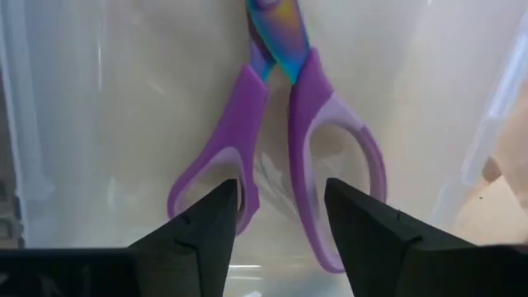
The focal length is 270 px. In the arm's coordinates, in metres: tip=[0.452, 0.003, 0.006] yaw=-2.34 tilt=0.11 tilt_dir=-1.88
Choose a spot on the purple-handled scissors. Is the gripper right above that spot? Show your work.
Purple-handled scissors: at (307, 101)
Going straight down, the gripper lands at: (284, 182)
Offset right in the image ≈ 0.006 m
Offset up in the image ≈ 0.037 m
Image right, in the arm's axes = (cos(yaw), sin(yaw)) = (cos(-2.34), sin(-2.34)) = (-0.696, -0.718)
Image up, in the arm's axes = (-sin(yaw), cos(yaw)) = (0.718, -0.696)
Move = offset right · image right + offset up · image up = 0.006 · (-0.696, -0.718) + 0.037 · (0.718, -0.696) = (0.022, -0.030) m
New position = tip + move = (0.452, 0.003) + (0.022, -0.030) = (0.474, -0.027) m
Length of the move = √(0.022² + (-0.030)²) = 0.037 m
Lined up (within 0.02 m)? 0.037 ≥ 0.02, so no
